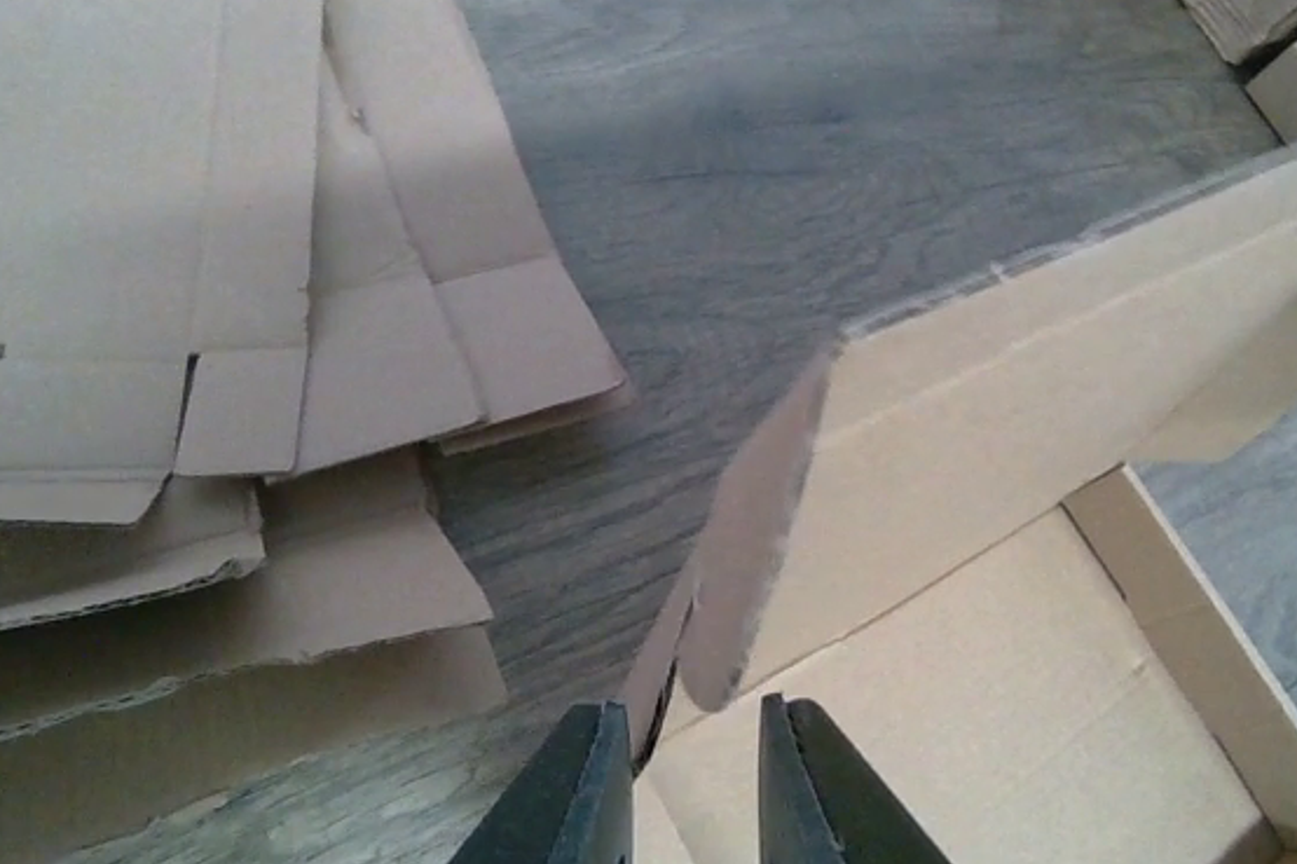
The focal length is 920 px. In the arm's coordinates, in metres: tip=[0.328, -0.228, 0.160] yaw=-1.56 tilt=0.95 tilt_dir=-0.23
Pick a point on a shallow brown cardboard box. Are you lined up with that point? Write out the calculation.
Shallow brown cardboard box: at (127, 87)
Spot straight below the gripper: (503, 836)
Offset right in the picture ≈ -0.125 m
Offset up in the picture ≈ 0.190 m
Picture right, in the arm's axes = (cos(yaw), sin(yaw)) = (cos(-1.56), sin(-1.56)) = (0.011, -1.000)
Picture up, in the arm's axes = (-sin(yaw), cos(yaw)) = (1.000, 0.011)
Move = offset right * picture right + offset up * picture up = -0.125 * (0.011, -1.000) + 0.190 * (1.000, 0.011) = (0.189, 0.127) m
Goal = tip + move = (0.328, -0.228) + (0.189, 0.127) = (0.517, -0.101) m
Distance to move = sqrt(0.189^2 + 0.127^2) = 0.228 m
Lined up (within 0.02 m)? 0.228 >= 0.02, so no
